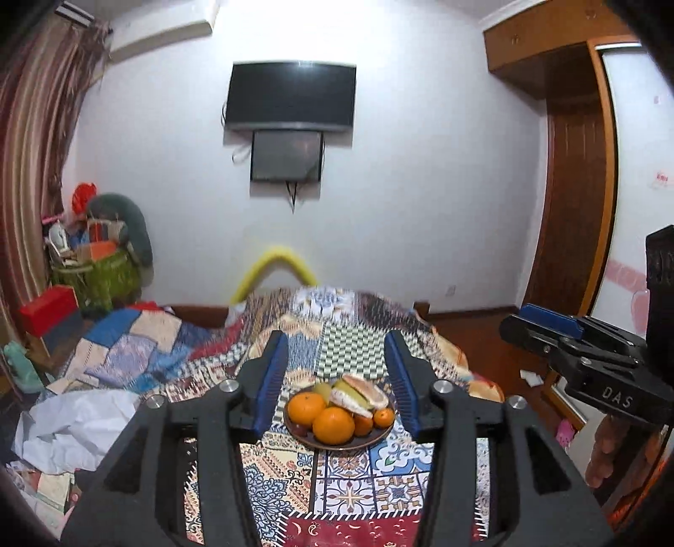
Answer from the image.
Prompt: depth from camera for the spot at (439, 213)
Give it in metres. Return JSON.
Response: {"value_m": 1.62}

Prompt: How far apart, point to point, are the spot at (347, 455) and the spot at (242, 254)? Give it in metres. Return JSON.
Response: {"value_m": 1.37}

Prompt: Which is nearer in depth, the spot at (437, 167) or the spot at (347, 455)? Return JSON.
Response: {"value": "spot at (347, 455)"}

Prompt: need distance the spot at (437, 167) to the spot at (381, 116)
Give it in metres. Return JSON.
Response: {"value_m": 0.49}

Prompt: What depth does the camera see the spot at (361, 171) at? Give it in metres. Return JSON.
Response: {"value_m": 1.45}

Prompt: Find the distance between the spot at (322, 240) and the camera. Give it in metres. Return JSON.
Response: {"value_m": 1.56}

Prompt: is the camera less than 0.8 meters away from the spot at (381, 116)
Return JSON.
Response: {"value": false}

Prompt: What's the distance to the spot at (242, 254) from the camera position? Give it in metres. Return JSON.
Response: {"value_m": 1.50}

